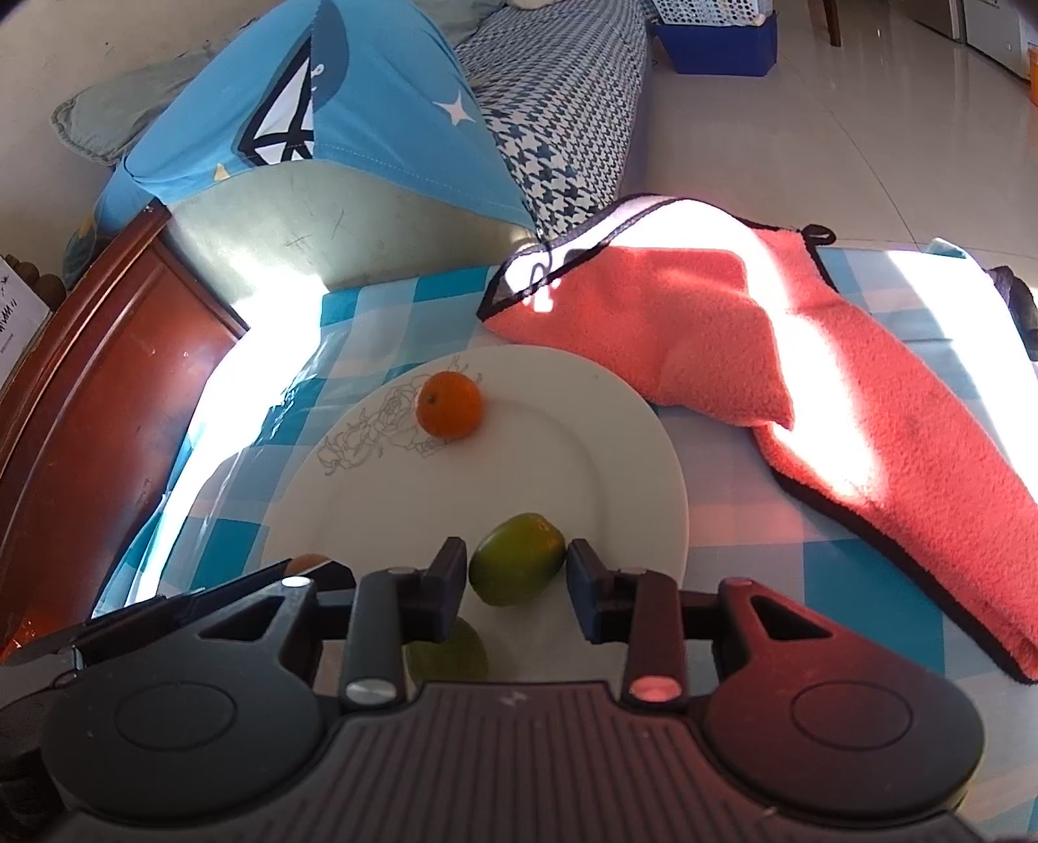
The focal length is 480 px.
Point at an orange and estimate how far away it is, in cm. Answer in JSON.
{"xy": [448, 408], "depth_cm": 21.6}
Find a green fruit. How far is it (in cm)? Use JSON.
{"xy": [517, 560], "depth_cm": 13.7}
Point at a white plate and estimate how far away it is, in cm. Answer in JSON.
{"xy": [567, 443], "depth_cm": 20.2}
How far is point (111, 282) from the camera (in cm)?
28.7
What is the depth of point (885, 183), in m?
0.646
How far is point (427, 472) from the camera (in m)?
0.226
